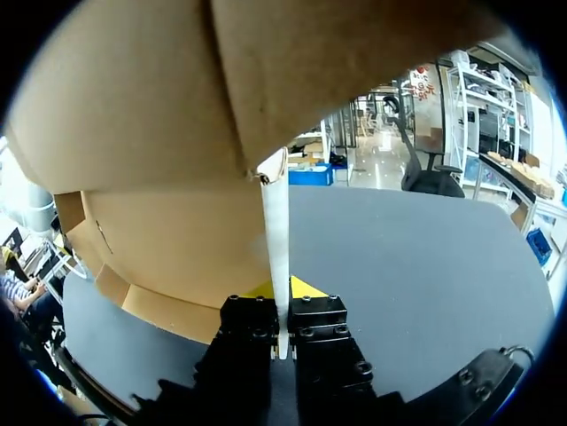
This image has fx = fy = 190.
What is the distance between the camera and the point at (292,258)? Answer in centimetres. 27.1
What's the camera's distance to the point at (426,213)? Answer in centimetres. 30.2
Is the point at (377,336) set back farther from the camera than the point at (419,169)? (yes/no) no
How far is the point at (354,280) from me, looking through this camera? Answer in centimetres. 21.3
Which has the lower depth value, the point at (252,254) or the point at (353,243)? point at (252,254)
